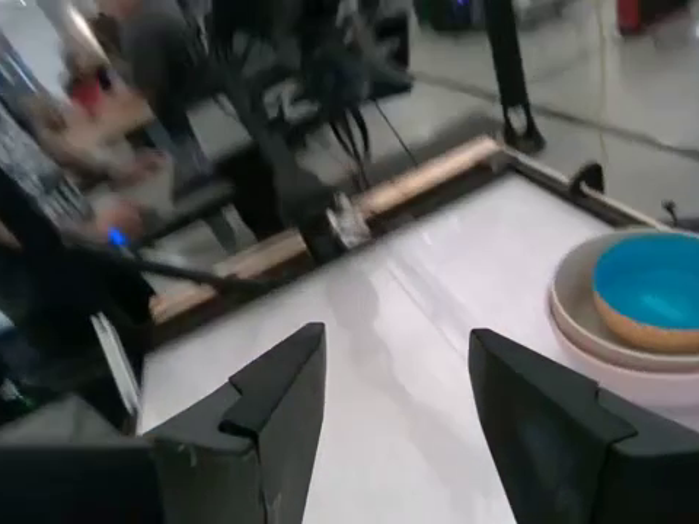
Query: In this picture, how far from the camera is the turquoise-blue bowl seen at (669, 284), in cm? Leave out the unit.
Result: 44.9
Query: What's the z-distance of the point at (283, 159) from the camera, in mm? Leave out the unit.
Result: 762
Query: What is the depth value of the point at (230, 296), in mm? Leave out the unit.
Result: 890
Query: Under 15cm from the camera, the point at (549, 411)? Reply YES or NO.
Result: YES.
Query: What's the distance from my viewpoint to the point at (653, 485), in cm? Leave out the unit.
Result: 5.0
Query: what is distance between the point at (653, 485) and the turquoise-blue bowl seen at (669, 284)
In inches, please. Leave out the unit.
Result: 19.1
